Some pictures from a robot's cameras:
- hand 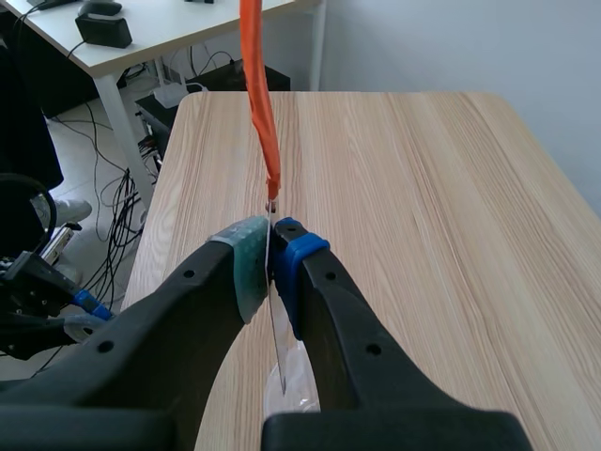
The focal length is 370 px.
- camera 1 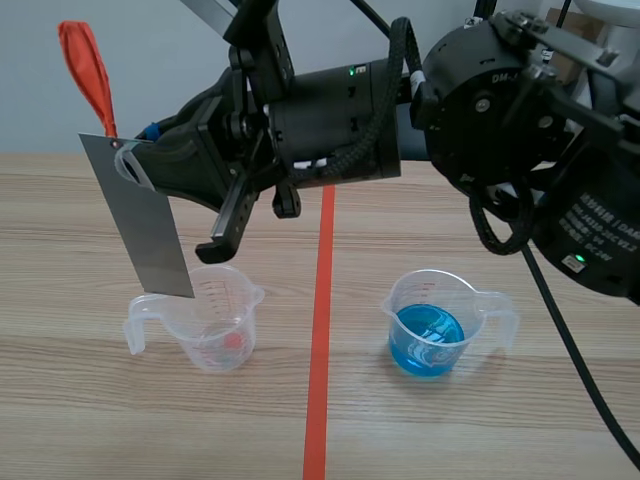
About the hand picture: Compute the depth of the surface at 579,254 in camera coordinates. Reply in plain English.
The surface at 579,254 sits about 17.6 inches away.
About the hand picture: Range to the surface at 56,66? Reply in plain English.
I'd say 67.0 inches.
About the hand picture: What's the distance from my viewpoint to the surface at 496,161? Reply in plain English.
Its depth is about 22.1 inches.
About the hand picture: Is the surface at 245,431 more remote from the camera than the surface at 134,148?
nope
